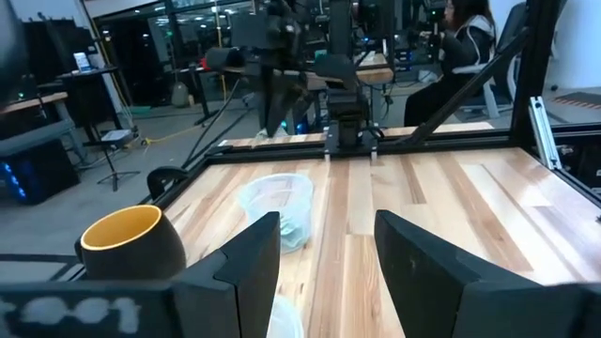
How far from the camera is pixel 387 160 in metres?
0.682

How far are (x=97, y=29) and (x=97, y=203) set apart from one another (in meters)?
2.730

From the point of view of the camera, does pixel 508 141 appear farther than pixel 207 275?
Yes

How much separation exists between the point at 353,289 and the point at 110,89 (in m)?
4.387

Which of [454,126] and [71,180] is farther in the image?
[71,180]

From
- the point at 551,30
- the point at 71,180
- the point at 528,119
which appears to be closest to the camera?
the point at 551,30

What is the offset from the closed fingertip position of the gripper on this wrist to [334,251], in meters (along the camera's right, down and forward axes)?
(0.036, 0.093, 0.320)

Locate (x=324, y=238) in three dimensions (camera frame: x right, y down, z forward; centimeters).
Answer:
(3.3, 10.1, 45.6)

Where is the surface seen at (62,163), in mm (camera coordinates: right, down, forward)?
(-2288, -76, 2867)

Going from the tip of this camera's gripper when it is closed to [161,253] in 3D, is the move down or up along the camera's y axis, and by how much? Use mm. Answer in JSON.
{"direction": "down", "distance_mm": 75}

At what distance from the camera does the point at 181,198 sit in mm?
638

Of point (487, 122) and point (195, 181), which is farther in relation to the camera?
point (487, 122)

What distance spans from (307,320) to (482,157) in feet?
1.707

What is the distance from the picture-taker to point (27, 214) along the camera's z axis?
2.494m

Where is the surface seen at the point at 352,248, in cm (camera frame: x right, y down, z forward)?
(7.1, 10.8, 42.8)

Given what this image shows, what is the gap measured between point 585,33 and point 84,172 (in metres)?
5.548

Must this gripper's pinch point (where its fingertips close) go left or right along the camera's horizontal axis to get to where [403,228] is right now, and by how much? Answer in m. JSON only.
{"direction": "right", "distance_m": 0.019}

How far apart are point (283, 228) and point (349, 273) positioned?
4.14 inches

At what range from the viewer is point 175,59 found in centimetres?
447.9

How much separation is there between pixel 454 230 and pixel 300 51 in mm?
326

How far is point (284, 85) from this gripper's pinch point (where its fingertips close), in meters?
0.282

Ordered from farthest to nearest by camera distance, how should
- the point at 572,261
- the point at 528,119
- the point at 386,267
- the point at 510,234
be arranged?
the point at 528,119 > the point at 510,234 > the point at 572,261 > the point at 386,267

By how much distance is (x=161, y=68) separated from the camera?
14.923 ft

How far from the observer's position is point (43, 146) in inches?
106.91

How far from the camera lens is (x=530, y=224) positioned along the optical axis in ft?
1.392

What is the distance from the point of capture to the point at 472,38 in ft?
5.491

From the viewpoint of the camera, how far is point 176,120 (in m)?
4.557
